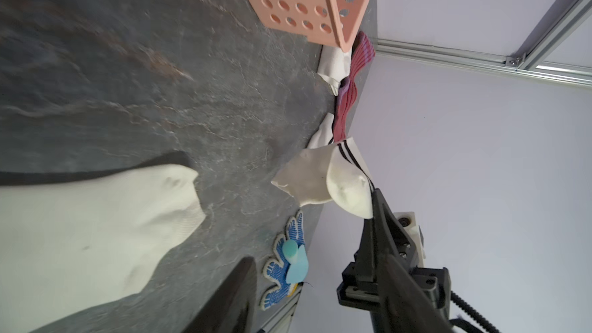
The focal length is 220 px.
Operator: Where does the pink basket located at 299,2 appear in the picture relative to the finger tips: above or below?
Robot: In the picture, the pink basket located at 299,2 is above the finger tips.
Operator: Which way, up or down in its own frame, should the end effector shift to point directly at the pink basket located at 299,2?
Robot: It's up.
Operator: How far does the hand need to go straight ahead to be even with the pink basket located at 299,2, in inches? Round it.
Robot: 5in from the fingertips.
